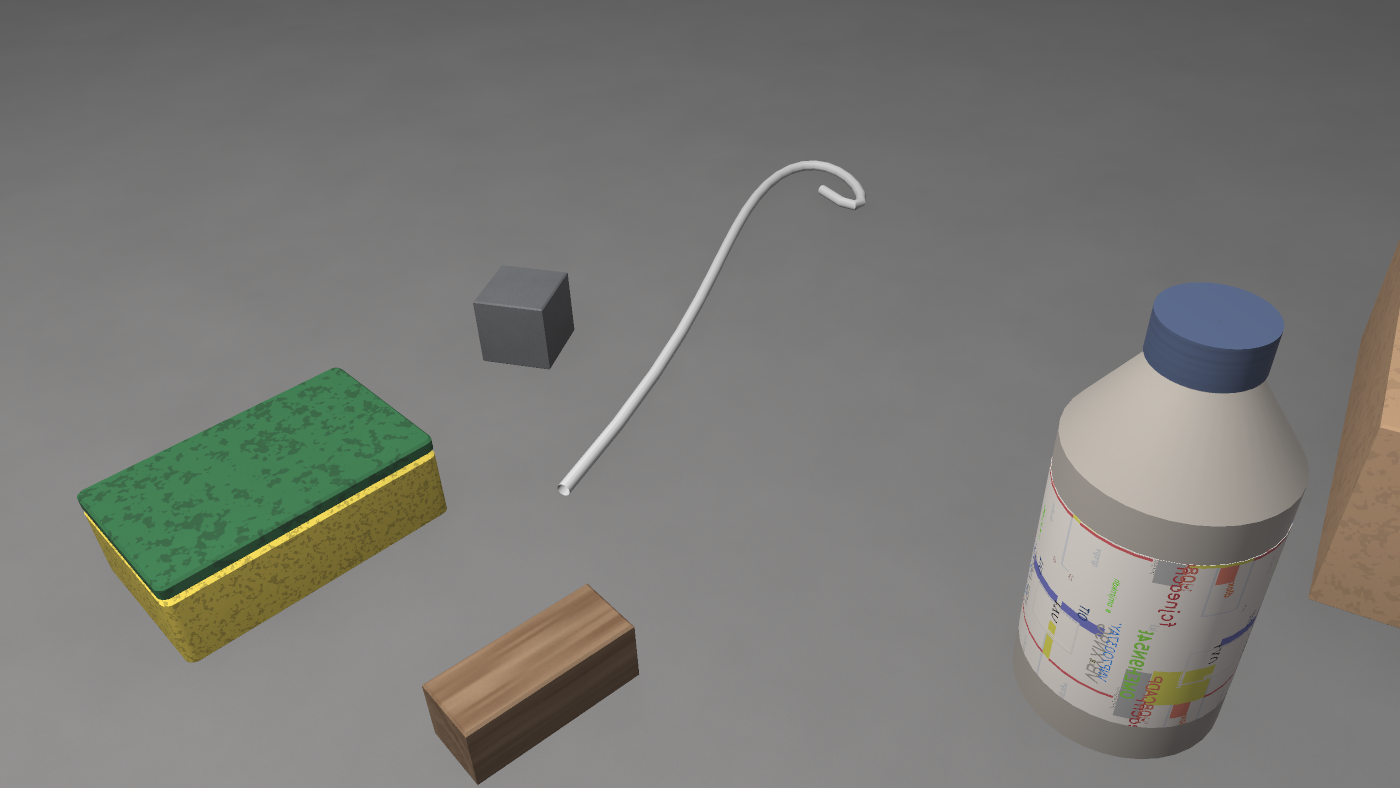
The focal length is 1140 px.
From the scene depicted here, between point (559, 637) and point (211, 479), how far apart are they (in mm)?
142

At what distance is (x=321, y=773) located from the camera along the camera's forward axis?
13.51 inches

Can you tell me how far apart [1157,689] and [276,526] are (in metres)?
0.28

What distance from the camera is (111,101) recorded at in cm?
76.8

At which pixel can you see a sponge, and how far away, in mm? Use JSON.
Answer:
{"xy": [264, 509], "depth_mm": 383}

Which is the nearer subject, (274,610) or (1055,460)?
(1055,460)

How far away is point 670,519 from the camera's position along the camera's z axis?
426 millimetres

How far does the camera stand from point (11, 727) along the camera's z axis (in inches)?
14.19

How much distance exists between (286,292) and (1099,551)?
0.42 metres

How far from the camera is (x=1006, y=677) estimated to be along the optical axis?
14.30 inches

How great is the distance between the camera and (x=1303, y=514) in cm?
41.7

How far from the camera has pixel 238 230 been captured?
2.025 ft

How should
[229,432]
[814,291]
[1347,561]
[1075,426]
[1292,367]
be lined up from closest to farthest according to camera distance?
1. [1075,426]
2. [1347,561]
3. [229,432]
4. [1292,367]
5. [814,291]

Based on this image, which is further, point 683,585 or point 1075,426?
point 683,585

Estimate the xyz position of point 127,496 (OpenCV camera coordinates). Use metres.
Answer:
(-0.196, 0.035, 0.390)

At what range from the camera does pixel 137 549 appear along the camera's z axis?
0.37 m

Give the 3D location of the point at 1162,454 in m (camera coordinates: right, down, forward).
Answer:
(0.115, 0.015, 0.284)

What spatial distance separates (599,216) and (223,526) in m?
0.30
